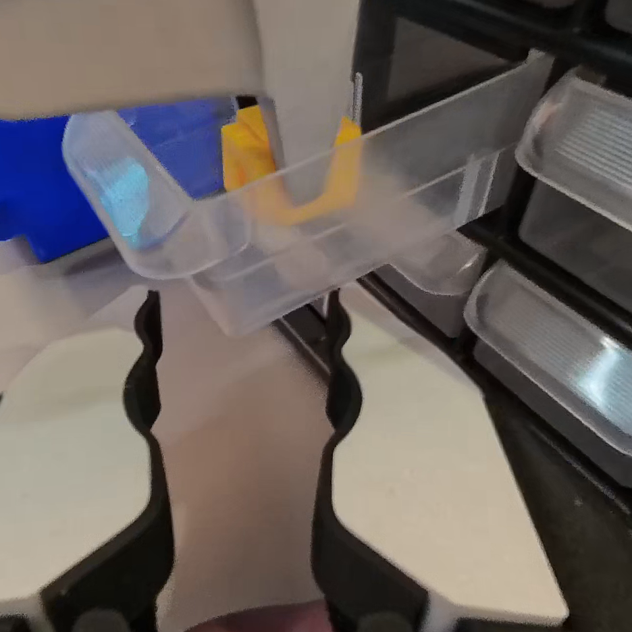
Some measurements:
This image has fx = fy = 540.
Please compute the straight-line distance between the surface at 595,458 and the surface at 148,175. Reply in plain English.
Answer: It comes to 130mm.
Figure out whether the surface at 60,1 or the surface at 595,458 is nearer the camera. Reply in plain English.
Answer: The surface at 60,1 is closer to the camera.
Compare the depth of the surface at 148,175 and the surface at 159,5; which is closer to the camera? Reply in plain English.
Answer: Going with the surface at 159,5.
The surface at 198,217 to the surface at 60,1, how far? Reply in plain English.
Answer: approx 34mm
If you measured straight from the surface at 230,294 to the surface at 159,5 with a ruler, what would you get? Reply in plain English.
Answer: Close to 50mm.
Depth to the surface at 230,294, please. Reply in plain English.
Answer: About 105mm from the camera.
What depth does the camera see the surface at 425,423 at? Reply in plain English.
Answer: Maybe 89mm.
